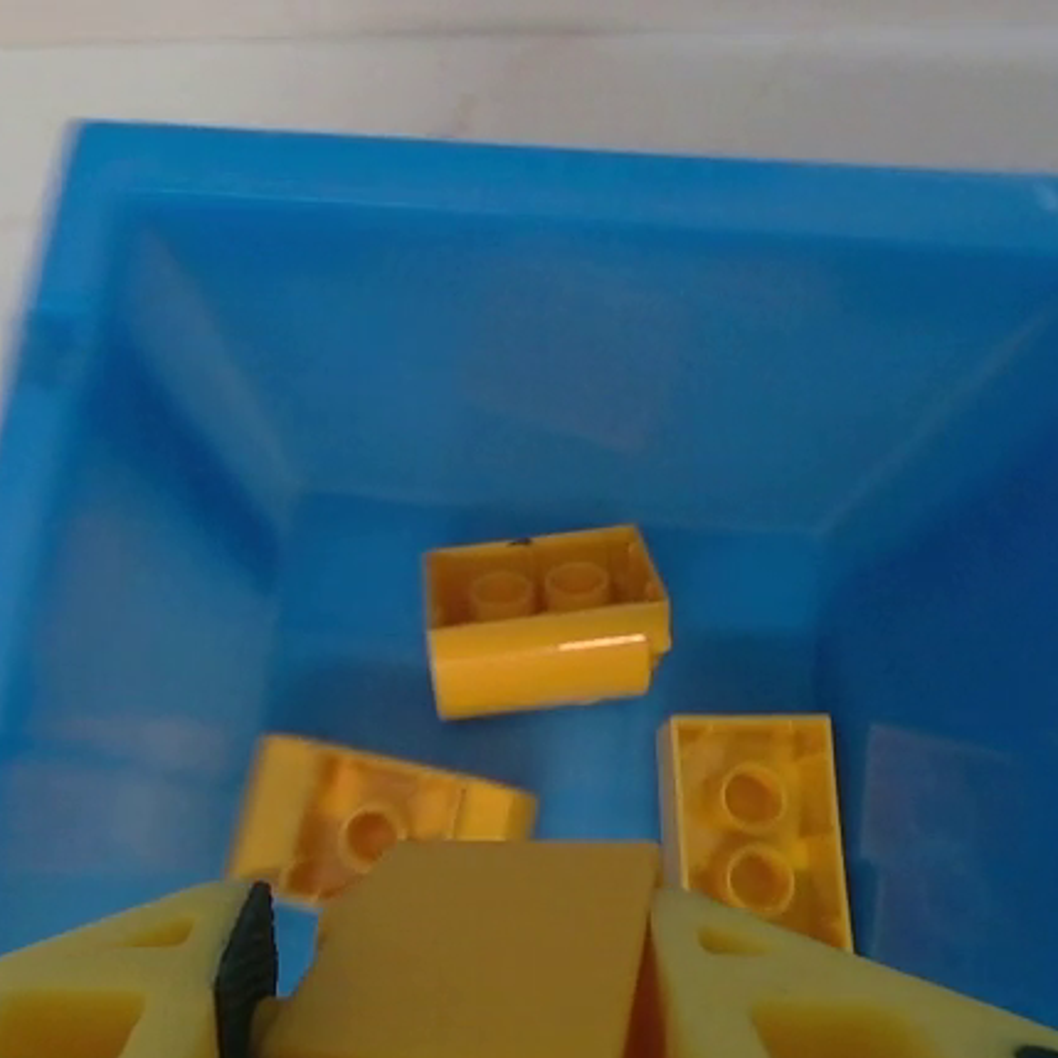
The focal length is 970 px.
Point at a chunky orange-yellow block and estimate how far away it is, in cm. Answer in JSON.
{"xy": [450, 1046], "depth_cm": 7.3}
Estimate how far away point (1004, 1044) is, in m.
0.064
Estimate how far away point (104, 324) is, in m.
0.133
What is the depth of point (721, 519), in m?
0.220
